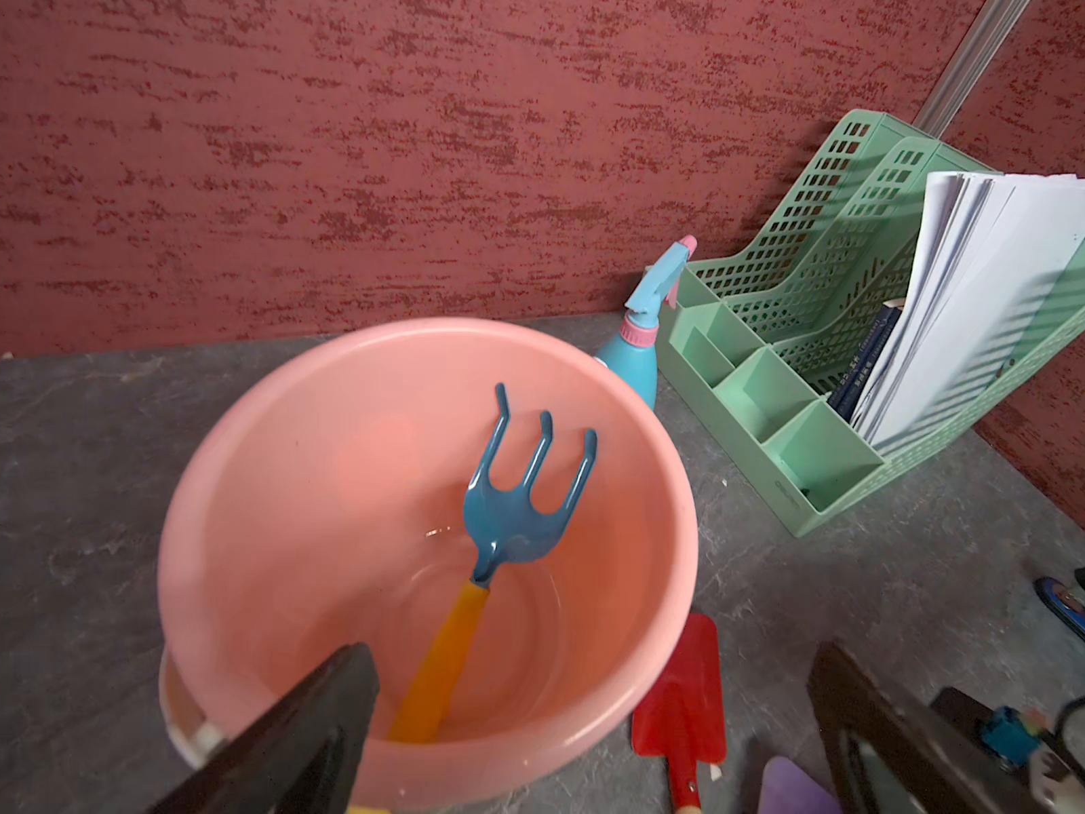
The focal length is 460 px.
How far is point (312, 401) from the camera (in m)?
0.23
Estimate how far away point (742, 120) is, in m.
0.55
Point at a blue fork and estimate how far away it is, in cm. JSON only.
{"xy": [525, 487], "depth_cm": 29.4}
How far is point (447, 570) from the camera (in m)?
0.35
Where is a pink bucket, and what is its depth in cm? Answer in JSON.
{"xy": [426, 325], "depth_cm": 26.6}
